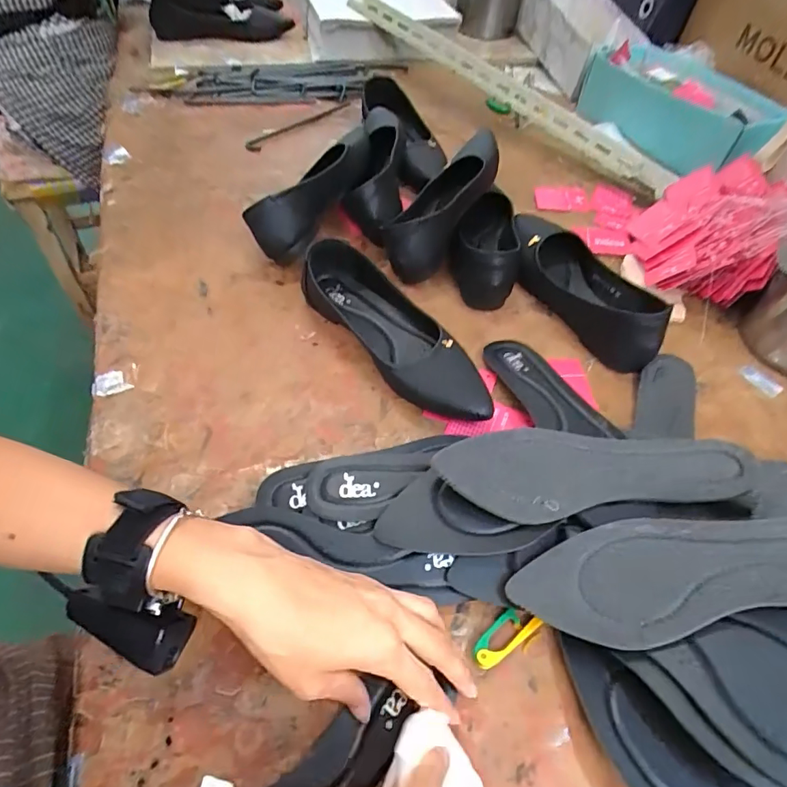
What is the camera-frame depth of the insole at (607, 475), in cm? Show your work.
Edges: (431, 467), (752, 467)
Real size across the view: about 25.4 cm
Apparent size = 752 - 431 = 321 px
Focal length: about 480 px
Distance from the camera = focal length * real size / apparent size = 480 * 25.4 / 321 = 38.0 cm
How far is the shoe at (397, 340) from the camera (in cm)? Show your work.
Edges: (309, 247), (482, 420)
Real size across the view: about 24.4 cm
Apparent size = sqrt((482 - 309)^2 + (420 - 247)^2) = 245 px
Distance from the camera = focal length * real size / apparent size = 480 * 24.4 / 245 = 47.8 cm
